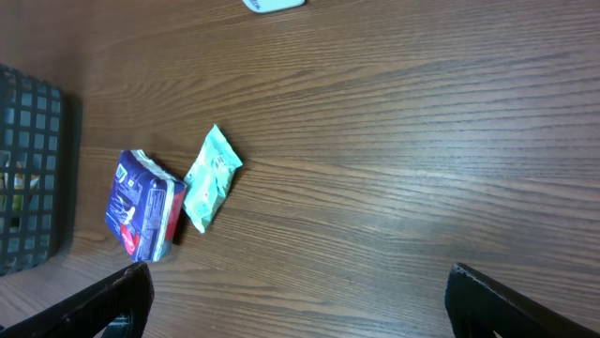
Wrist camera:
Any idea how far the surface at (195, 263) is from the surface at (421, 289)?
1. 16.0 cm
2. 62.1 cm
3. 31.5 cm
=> 3
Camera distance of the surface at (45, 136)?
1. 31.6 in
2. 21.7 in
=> 2
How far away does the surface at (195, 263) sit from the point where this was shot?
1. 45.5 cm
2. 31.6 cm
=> 1
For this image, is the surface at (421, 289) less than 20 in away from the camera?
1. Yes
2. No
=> 1
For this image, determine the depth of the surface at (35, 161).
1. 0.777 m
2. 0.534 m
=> 2
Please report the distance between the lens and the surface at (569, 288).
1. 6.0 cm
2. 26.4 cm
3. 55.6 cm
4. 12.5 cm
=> 2
